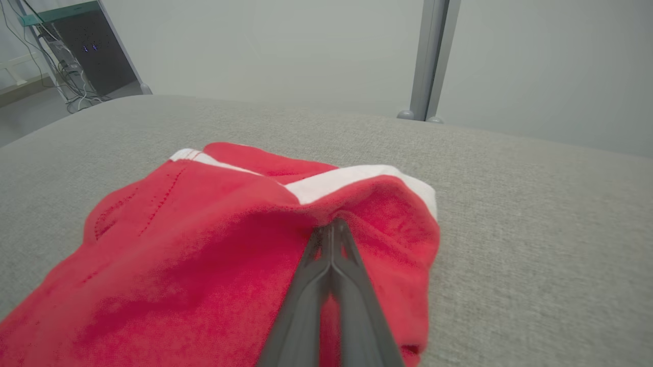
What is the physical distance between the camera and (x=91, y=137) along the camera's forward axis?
1.007ft

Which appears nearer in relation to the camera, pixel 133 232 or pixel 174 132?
pixel 133 232

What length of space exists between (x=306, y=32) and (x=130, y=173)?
0.51m

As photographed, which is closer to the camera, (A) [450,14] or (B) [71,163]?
(B) [71,163]

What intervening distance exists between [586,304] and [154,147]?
1.178 ft

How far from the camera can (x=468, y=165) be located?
0.21 meters

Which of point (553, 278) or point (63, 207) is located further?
point (63, 207)

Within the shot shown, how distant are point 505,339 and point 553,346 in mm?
20

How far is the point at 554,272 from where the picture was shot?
12.9 cm

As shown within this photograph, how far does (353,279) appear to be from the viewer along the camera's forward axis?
0.235ft

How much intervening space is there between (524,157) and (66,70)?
223.7 centimetres

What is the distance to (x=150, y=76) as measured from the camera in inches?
33.97

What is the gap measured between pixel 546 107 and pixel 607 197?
38.8cm

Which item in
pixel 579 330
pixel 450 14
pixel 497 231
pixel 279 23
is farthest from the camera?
pixel 279 23

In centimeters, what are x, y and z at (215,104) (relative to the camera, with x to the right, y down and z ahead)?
(-16.2, -14.6, 36.7)

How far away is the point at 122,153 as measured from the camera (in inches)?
10.32

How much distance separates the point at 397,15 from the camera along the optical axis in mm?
473

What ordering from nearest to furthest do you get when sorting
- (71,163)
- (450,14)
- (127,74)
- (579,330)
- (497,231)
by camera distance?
(579,330) < (497,231) < (71,163) < (450,14) < (127,74)

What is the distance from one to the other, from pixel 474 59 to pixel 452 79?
49 mm

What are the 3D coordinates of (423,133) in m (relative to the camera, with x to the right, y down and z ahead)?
(0.101, -0.072, 0.260)

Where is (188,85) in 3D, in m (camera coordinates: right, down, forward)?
(-0.461, -0.393, 0.833)

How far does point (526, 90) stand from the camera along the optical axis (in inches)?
17.74

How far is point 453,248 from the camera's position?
14.5 cm
